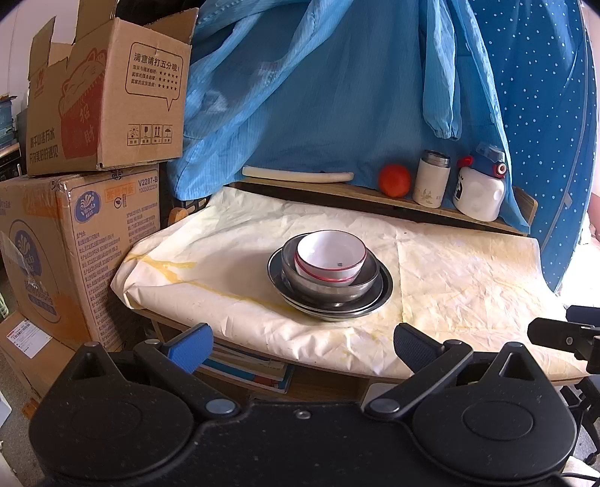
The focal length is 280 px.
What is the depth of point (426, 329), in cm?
32.9
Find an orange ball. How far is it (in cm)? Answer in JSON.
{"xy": [394, 181], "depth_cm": 52.2}
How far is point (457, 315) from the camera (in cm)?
35.2
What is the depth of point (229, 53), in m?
0.352
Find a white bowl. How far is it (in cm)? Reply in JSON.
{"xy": [328, 254], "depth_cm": 35.6}
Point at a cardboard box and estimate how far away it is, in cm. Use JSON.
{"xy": [107, 97], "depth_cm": 21.8}
